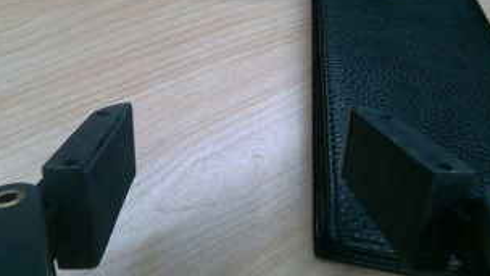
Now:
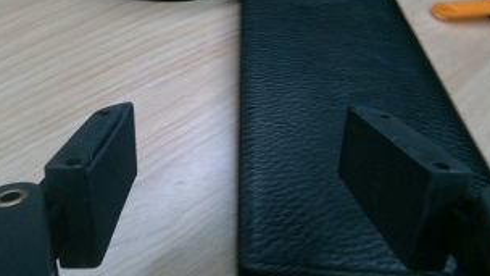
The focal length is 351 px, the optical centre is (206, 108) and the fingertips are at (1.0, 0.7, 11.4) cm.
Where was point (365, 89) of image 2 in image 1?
[448, 85]
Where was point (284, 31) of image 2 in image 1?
[363, 22]
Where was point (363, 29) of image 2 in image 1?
[445, 28]
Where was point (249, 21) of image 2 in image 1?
[327, 9]
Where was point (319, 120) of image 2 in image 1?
[400, 109]
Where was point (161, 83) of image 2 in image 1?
[236, 60]
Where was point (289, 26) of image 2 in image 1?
[368, 18]
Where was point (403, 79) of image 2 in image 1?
[488, 79]
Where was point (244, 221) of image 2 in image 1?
[330, 197]
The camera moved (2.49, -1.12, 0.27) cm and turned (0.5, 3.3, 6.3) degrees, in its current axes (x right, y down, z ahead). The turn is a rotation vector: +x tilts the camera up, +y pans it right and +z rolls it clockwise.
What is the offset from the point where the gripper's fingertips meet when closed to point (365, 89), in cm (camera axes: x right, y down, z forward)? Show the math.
Same point in image 1: (448, 85)
Lens distortion: small
With the camera's turn undone = (448, 85) rotated by (-0.5, -3.3, -6.3) degrees = (416, 65)
Parallax in x = 416 - 365 = 51 px
Pixels from centre = 416 - 206 = 210 px
Depth = (focal length · move right - pixels from centre · move ahead) / parallax = (351 · 2.49 - 210 · 0.27) / 51 = (873.99 - 56.7) / 51 = 817.29 / 51 = 16.0 cm
Right of the camera = (x - centre x) · depth / focal length = (365 - 206) · 16.0 / 351 = 7.2 cm
Down from the camera = (y - centre y) · depth / focal length = (89 - 108) · 16.0 / 351 = -0.9 cm
From the fingertips = (right, down, depth) - fingertips = (7.2, -0.9, 16.0) - (1.0, 0.7, 11.4) = (6.2, -1.6, 4.6) cm
Between the fingers? no
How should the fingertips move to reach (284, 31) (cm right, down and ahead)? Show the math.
Same point in image 1: (363, 22)
Lens distortion: small
With the camera's turn undone = (363, 22) rotated by (-0.5, -3.3, -6.3) degrees = (329, 12)
Parallax in x = 329 - 284 = 45 px
Pixels from centre = 329 - 206 = 123 px
Depth = (focal length · move right - pixels from centre · move ahead) / parallax = (351 · 2.49 - 123 · 0.27) / 45 = (873.99 - 33.21) / 45 = 840.78 / 45 = 18.7 cm
Right of the camera = (x - centre x) · depth / focal length = (284 - 206) · 18.7 / 351 = 4.2 cm
Down from the camera = (y - centre y) · depth / focal length = (31 - 108) · 18.7 / 351 = -4.1 cm
From the fingertips = (right, down, depth) - fingertips = (4.2, -4.1, 18.7) - (1.0, 0.7, 11.4) = (3.2, -4.8, 7.3) cm
Between the fingers? no
